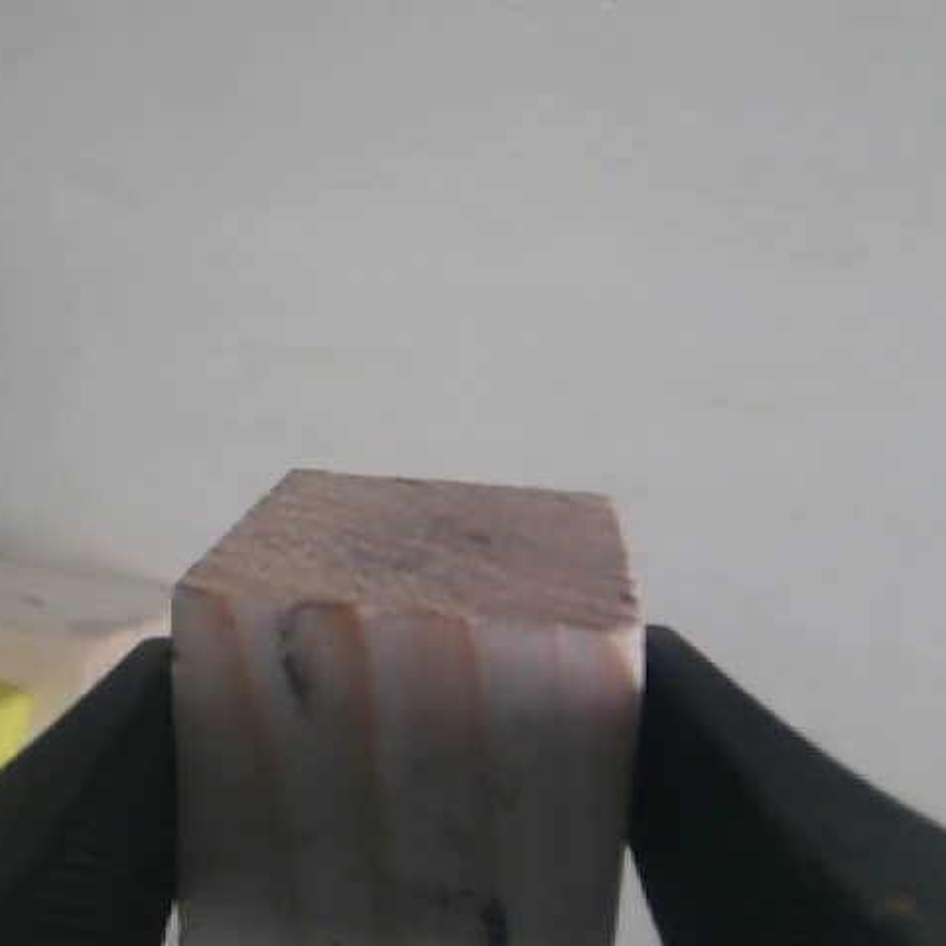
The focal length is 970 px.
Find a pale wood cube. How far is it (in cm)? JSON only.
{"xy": [406, 655], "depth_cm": 10.2}
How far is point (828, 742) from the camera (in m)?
0.274
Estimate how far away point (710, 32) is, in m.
0.282
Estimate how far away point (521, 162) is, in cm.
29.2
